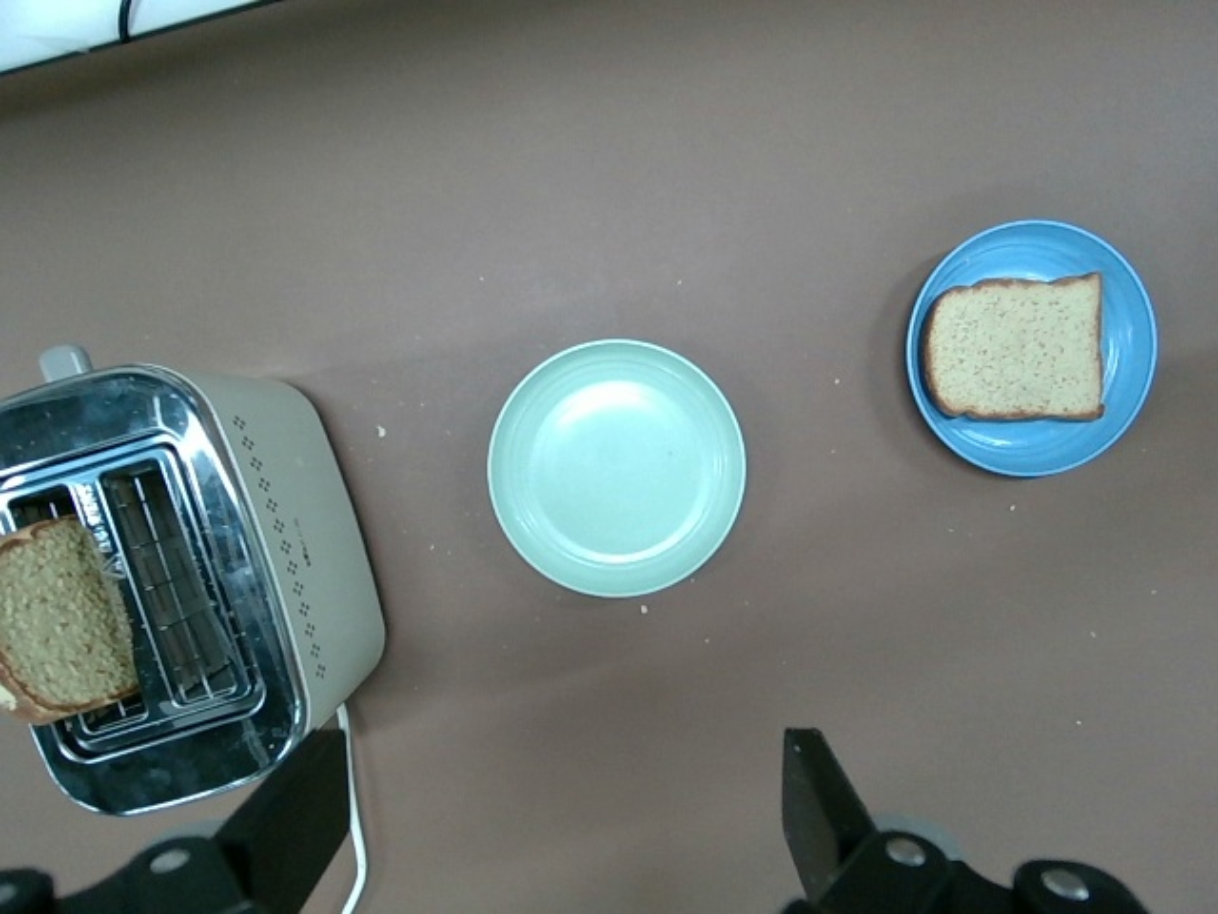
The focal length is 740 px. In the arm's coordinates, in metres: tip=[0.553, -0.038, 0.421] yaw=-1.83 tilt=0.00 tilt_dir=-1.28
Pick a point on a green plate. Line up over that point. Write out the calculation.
Green plate: at (615, 465)
Where the gripper would land: (601, 497)
Gap right in the image ≈ 0.012 m
Gap up in the image ≈ 0.026 m
Image right, in the arm's axes = (cos(yaw), sin(yaw)) = (cos(-1.83), sin(-1.83)) = (-0.256, -0.967)
Image up, in the arm's axes = (-sin(yaw), cos(yaw)) = (0.967, -0.256)
Move = gap right × image right + gap up × image up = 0.012 × (-0.256, -0.967) + 0.026 × (0.967, -0.256) = (0.022, -0.018) m
Goal = tip + move = (0.553, -0.038) + (0.022, -0.018) = (0.575, -0.056) m
Distance to move = √(0.022² + (-0.018)²) = 0.028 m
Lined up before the move (within 0.02 m)? 0.028 ≥ 0.02, so no
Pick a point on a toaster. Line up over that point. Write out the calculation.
Toaster: at (204, 486)
Where the gripper would land: (601, 497)
Gap right in the image ≈ -0.217 m
Gap up in the image ≈ 0.034 m
Image right, in the arm's axes = (cos(yaw), sin(yaw)) = (cos(-1.83), sin(-1.83)) = (-0.256, -0.967)
Image up, in the arm's axes = (-sin(yaw), cos(yaw)) = (0.967, -0.256)
Move = gap right × image right + gap up × image up = -0.217 × (-0.256, -0.967) + 0.034 × (0.967, -0.256) = (0.088, 0.201) m
Goal = tip + move = (0.553, -0.038) + (0.088, 0.201) = (0.641, 0.163) m
Distance to move = √(0.088² + 0.201²) = 0.219 m
Lined up before the move (within 0.02 m)? 0.219 ≥ 0.02, so no
